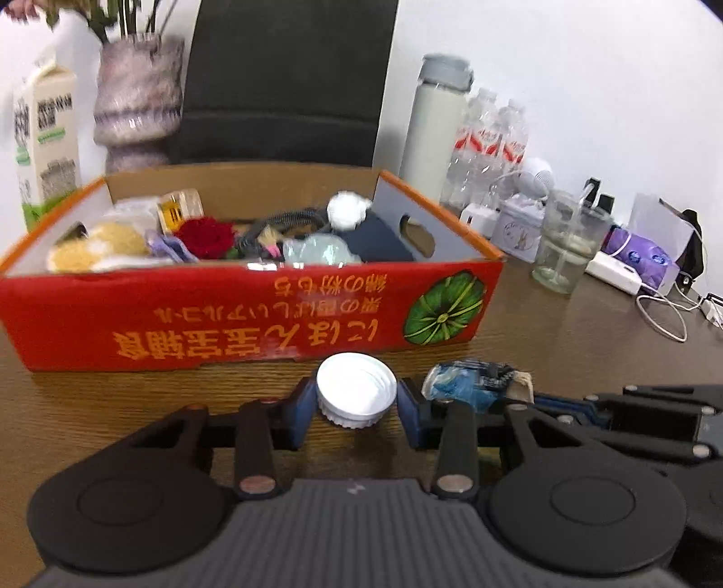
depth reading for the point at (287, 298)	17 cm
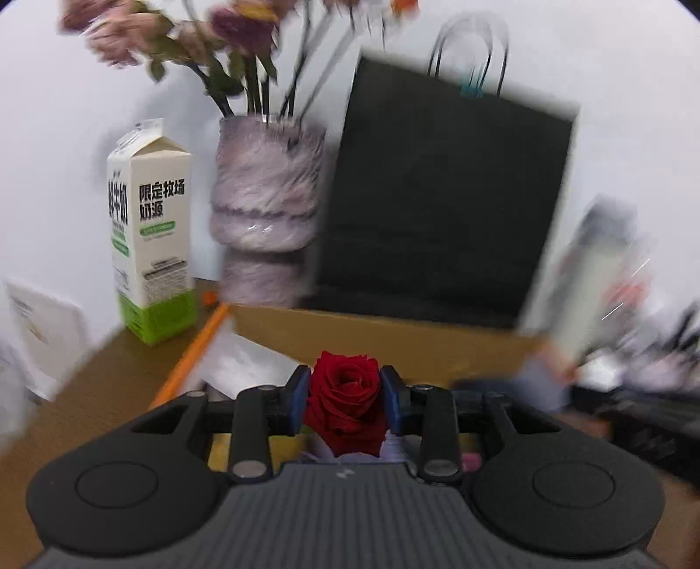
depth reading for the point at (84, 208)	47 cm
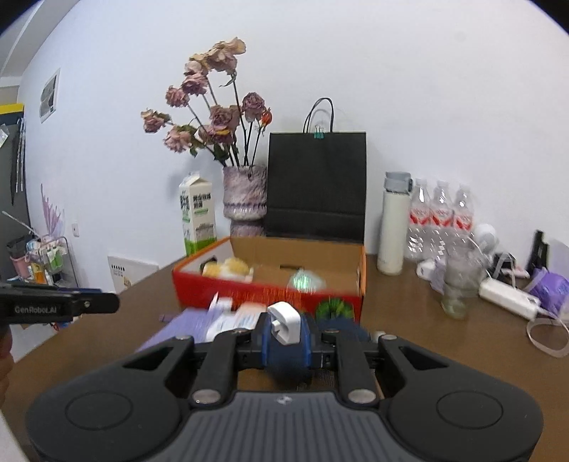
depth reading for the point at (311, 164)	61 cm
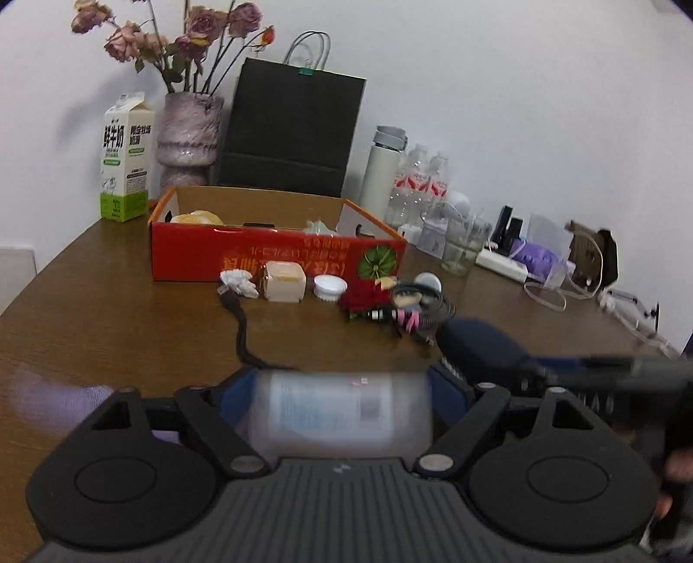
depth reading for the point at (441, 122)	73 cm
